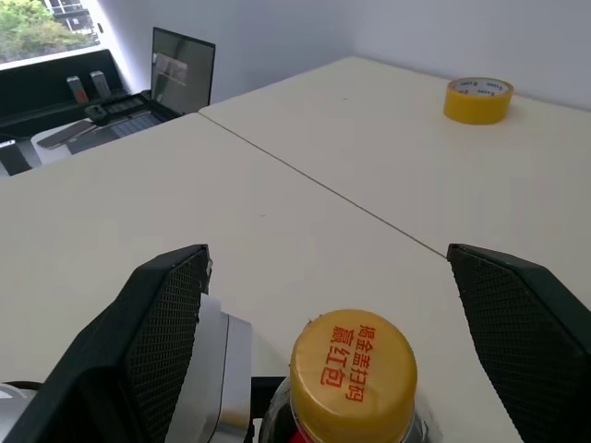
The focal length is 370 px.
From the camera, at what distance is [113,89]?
129.8 cm

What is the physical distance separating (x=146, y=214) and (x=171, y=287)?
348mm

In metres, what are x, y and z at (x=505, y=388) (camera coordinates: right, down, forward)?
(0.046, 0.036, 0.077)

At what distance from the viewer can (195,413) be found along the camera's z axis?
0.313ft

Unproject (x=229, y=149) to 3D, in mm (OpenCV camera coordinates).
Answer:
(-83, -99, 498)

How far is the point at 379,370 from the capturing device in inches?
3.53

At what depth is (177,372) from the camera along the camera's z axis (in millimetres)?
78

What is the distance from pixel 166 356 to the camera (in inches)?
2.82

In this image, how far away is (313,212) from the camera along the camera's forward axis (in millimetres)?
373

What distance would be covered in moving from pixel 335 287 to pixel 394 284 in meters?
0.047

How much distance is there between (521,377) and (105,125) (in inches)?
38.81

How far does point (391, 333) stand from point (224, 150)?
1.428ft

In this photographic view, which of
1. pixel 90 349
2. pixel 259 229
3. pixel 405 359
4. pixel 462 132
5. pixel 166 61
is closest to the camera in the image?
pixel 90 349

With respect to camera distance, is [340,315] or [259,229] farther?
[259,229]

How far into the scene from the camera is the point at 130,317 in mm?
63

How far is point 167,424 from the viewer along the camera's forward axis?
0.072 metres

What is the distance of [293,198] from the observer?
0.395 metres

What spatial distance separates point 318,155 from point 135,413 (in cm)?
42.2

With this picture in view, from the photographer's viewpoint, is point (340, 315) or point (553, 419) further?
point (340, 315)

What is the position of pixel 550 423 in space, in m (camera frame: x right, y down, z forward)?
(0.047, 0.036, 0.065)

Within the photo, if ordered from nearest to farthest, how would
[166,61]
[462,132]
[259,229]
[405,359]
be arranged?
[405,359]
[259,229]
[462,132]
[166,61]

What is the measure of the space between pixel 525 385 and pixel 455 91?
0.499 metres

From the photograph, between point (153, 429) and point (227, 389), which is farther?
point (227, 389)
